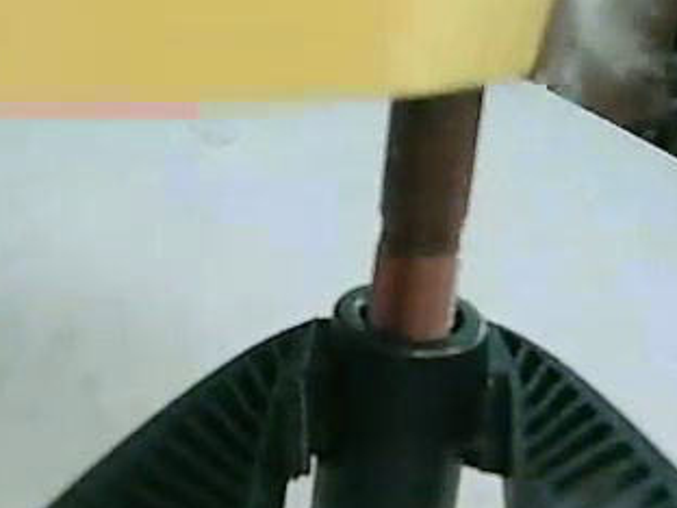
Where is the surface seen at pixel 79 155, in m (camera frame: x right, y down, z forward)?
(-0.103, -0.040, 0.402)

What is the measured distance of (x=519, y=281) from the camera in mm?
402

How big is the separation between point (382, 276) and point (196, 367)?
20.9 centimetres

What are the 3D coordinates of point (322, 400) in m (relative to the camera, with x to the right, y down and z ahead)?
(-0.002, 0.018, 0.123)

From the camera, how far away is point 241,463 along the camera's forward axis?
100 mm

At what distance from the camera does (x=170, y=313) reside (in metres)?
0.337

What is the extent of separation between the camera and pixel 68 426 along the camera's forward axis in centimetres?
28.9

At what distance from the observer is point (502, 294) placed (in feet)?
1.288

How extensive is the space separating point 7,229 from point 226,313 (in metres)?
0.084

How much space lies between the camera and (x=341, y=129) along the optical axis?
1.489 feet

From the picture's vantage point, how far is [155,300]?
1.117 feet

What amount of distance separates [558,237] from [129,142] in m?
0.191

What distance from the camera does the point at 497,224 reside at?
433 millimetres

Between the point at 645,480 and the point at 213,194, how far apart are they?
1.037 feet

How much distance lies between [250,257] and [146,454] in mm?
269

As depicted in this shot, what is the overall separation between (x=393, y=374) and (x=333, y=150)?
1.074 ft

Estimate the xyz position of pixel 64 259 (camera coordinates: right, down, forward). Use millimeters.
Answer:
(-94, 1, 349)

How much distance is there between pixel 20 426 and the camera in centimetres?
28.5
